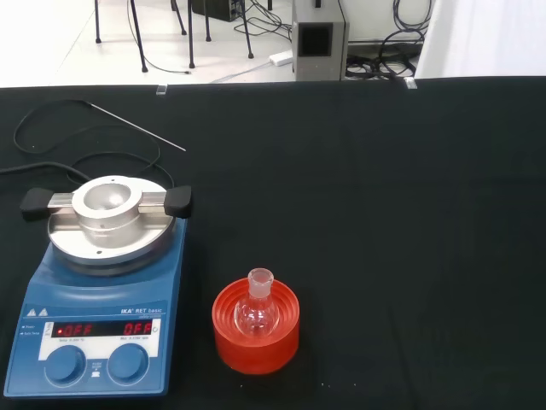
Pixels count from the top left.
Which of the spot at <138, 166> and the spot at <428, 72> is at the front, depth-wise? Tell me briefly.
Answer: The spot at <138, 166>, by the look of it.
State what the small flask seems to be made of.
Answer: It seems to be made of clear glass.
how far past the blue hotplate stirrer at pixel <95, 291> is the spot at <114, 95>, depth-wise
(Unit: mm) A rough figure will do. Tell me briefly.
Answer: by 454 millimeters
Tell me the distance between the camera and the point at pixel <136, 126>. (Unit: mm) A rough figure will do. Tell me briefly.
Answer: Maybe 929 millimeters.
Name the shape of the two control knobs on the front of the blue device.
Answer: Round
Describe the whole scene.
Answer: A blue hotplate stirrer with a silver metal block on top sits at the left of a black-covered table, with a thin metal probe and black cable behind it. To its right, a small clear flask rests in a red holder. Beyond the table are a pale floor, dark thin legs, cables and a grey box-like device.
